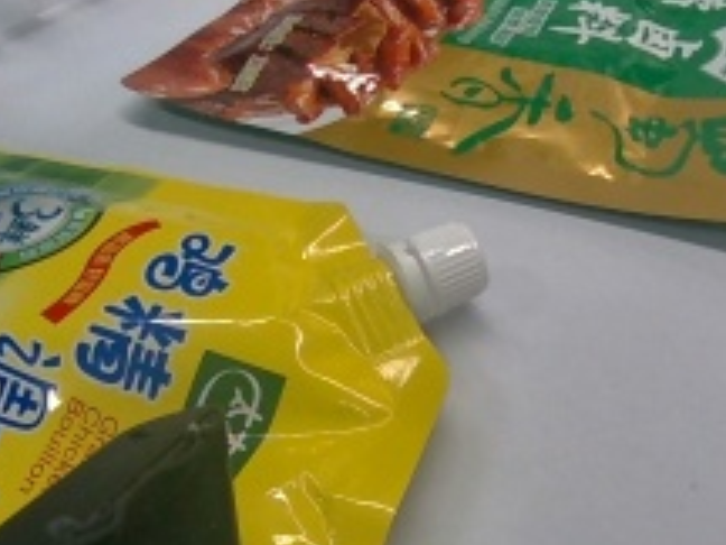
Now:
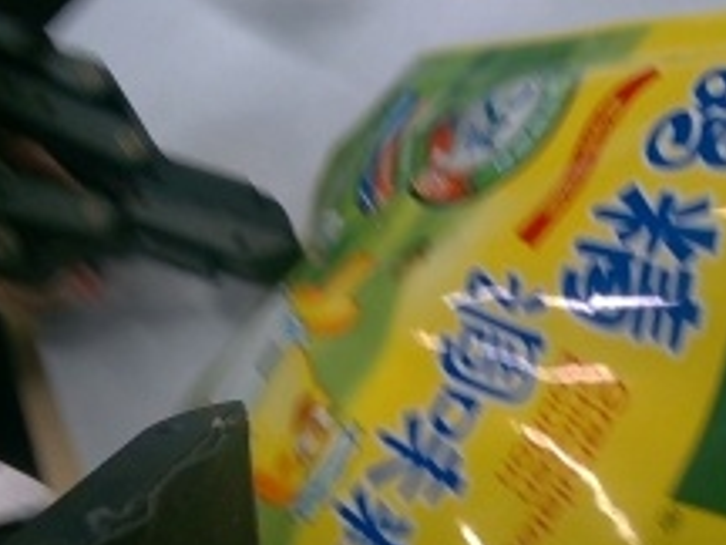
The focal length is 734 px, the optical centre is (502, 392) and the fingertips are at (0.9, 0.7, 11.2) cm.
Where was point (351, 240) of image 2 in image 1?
out of view
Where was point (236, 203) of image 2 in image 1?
out of view
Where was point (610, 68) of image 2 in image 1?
[124, 206]
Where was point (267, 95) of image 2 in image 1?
out of view
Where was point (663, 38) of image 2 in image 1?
[166, 194]
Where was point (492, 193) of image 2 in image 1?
[14, 275]
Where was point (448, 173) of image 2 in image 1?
out of view
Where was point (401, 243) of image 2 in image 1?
out of view
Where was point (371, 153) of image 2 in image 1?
out of view
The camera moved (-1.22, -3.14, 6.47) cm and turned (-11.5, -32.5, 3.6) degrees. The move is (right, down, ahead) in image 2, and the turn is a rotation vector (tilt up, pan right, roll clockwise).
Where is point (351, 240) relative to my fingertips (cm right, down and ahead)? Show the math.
Same point in image 1: out of view, so can't triangulate
Depth ≈ 15.4 cm
Right of the camera = (x − centre x) × depth / focal length = (351 − 502) × 15.4 / 734 = -3.2 cm
Down from the camera = (y − centre y) × depth / focal length = (240 − 392) × 15.4 / 734 = -3.2 cm
Offset = (right, down, depth) − fingertips = (-3.2, -3.2, 15.4) − (0.9, 0.7, 11.2) = (-4.1, -3.9, 4.2) cm
Between the fingers? no
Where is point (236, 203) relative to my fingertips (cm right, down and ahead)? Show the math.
Same point in image 1: out of view, so can't triangulate
Depth ≈ 18.2 cm
Right of the camera = (x − centre x) × depth / focal length = (236 − 502) × 18.2 / 734 = -6.6 cm
Down from the camera = (y − centre y) × depth / focal length = (203 − 392) × 18.2 / 734 = -4.7 cm
Offset = (right, down, depth) − fingertips = (-6.6, -4.7, 18.2) − (0.9, 0.7, 11.2) = (-7.5, -5.4, 7.0) cm
Between the fingers? no
